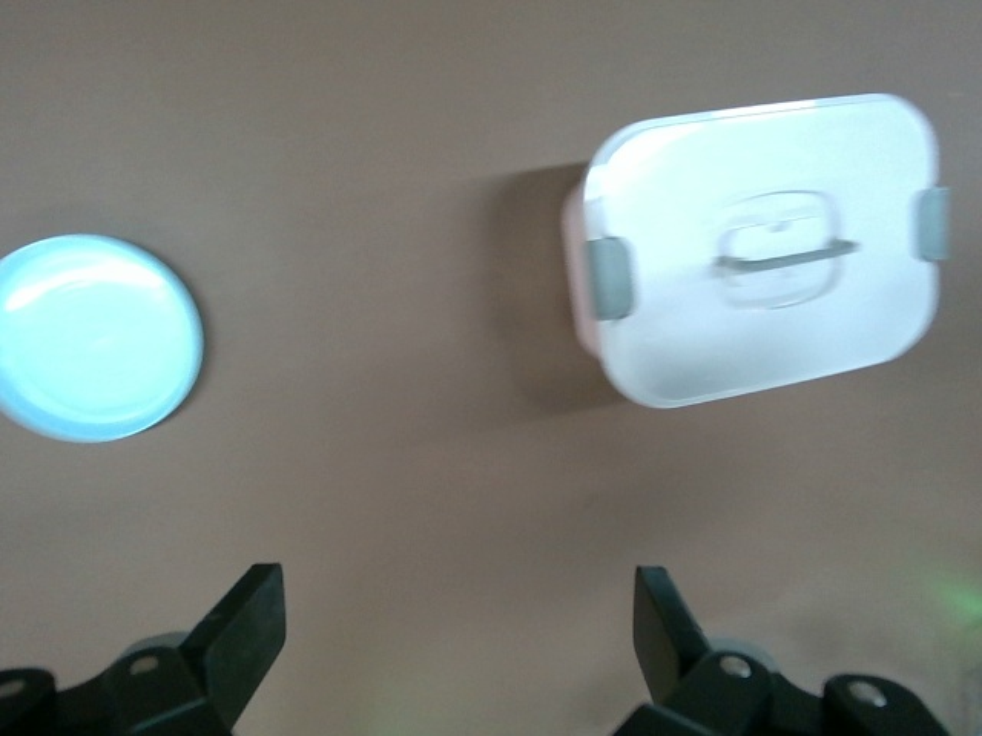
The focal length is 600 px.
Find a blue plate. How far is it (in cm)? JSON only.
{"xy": [100, 322], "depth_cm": 53.7}
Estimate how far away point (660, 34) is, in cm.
59.9
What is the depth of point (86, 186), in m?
0.523
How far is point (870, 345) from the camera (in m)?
0.537
